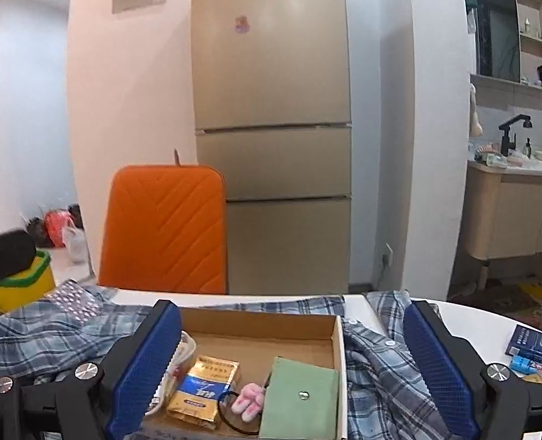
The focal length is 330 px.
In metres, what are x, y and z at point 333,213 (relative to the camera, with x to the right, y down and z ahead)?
(0.214, -0.021, 1.108)

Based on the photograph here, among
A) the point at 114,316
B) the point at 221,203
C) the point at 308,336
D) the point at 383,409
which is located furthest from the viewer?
the point at 221,203

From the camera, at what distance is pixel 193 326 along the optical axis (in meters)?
0.42

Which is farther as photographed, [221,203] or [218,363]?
[221,203]

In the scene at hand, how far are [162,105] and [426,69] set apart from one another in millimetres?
1206

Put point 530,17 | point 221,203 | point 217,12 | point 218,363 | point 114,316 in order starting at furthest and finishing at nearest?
point 530,17
point 217,12
point 221,203
point 114,316
point 218,363

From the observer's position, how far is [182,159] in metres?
1.59

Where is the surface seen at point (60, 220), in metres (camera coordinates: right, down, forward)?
(-1.844, 0.015, 2.457)

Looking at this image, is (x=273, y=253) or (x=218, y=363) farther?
(x=273, y=253)

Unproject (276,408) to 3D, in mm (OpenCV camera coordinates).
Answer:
(2, 170, 262)

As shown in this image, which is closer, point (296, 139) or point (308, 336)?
point (308, 336)

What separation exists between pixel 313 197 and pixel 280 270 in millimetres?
293

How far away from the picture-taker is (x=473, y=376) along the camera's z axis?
6.8cm

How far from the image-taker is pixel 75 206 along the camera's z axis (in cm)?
276.8

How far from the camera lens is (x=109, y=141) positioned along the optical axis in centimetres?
157.5

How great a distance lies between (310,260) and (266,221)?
0.706 ft

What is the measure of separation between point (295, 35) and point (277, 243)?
70.4 cm

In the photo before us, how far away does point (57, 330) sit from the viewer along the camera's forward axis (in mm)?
374

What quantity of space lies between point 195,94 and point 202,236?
559mm

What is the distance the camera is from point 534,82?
127.8 centimetres

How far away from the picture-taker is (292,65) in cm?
95.7

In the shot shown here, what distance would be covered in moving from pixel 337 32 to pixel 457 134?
0.58 meters

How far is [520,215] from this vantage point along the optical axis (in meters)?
1.12
